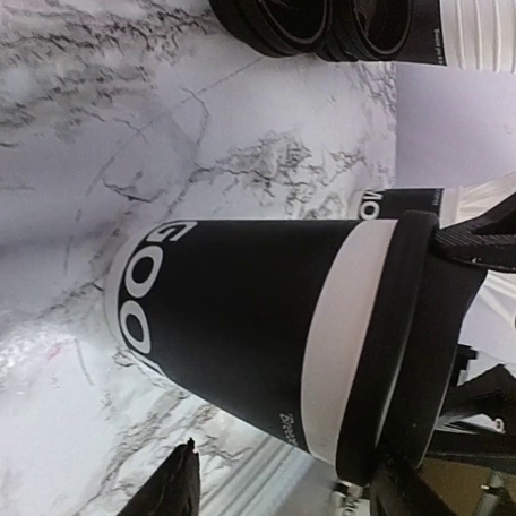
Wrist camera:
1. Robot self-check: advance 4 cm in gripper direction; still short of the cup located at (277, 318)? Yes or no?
No.
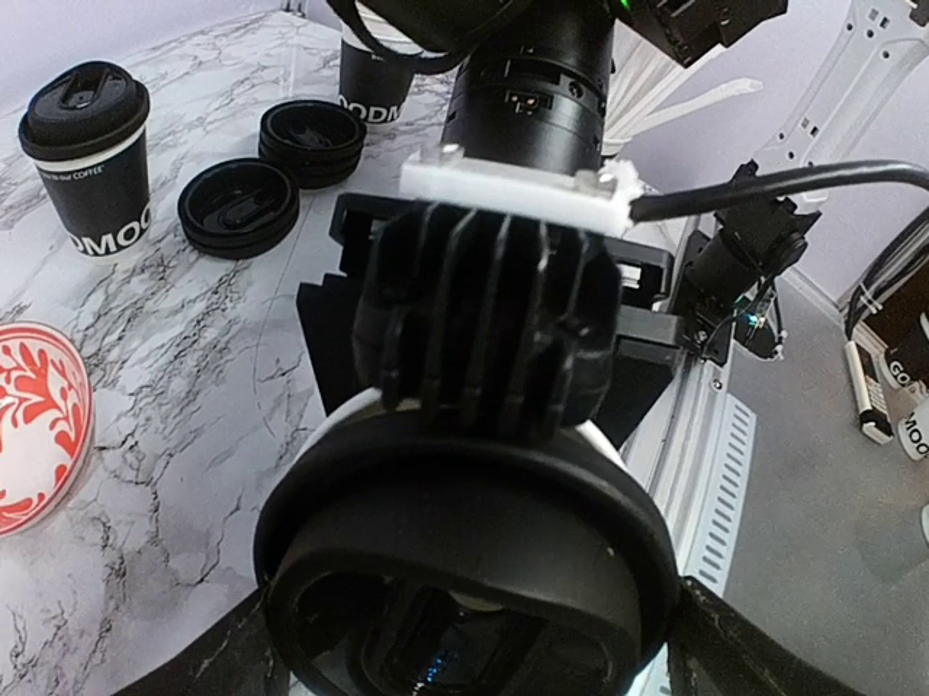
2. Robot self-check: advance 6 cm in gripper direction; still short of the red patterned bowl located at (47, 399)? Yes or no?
Yes.
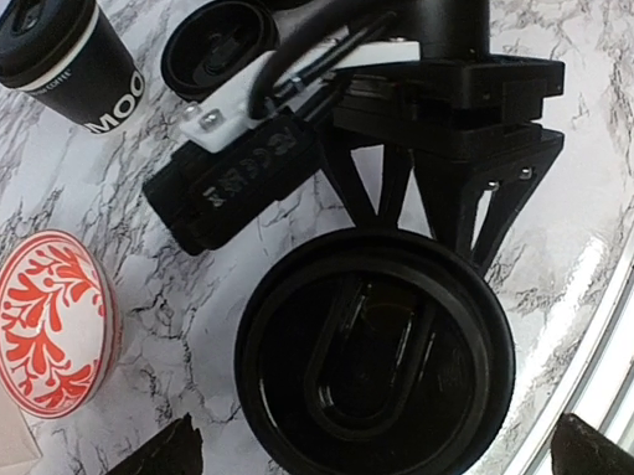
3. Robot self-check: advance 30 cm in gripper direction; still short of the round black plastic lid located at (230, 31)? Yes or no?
No.
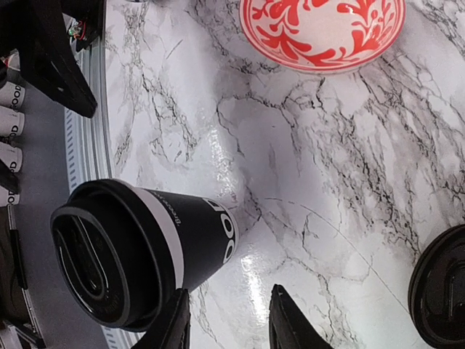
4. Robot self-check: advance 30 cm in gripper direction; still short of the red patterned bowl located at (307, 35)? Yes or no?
No.
